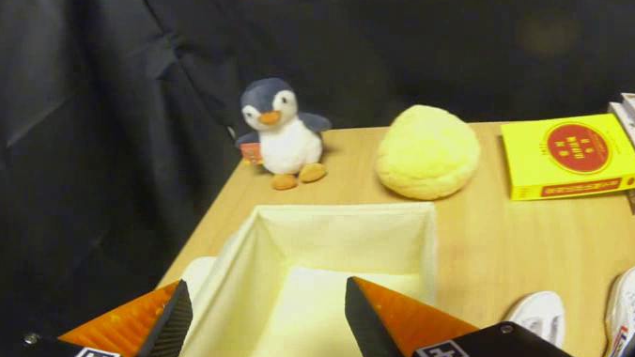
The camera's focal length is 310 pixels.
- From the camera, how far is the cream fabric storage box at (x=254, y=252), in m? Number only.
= 0.339
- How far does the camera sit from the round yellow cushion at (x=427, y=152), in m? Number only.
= 0.419
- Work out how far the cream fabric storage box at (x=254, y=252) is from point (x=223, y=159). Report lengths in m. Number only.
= 0.771
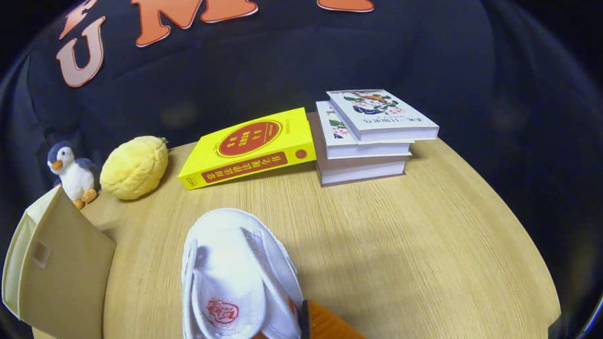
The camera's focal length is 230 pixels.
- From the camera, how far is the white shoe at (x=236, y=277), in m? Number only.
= 0.119
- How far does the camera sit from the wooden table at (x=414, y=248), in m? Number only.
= 0.254
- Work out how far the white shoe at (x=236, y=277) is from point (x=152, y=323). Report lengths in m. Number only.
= 0.230
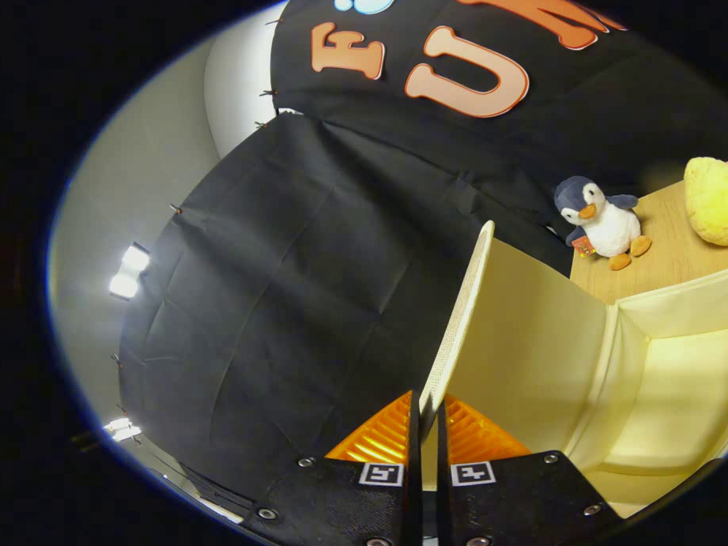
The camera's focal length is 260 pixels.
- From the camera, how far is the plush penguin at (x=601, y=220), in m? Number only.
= 0.307
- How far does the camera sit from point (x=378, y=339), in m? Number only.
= 0.803
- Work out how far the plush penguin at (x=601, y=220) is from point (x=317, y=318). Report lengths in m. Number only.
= 0.812
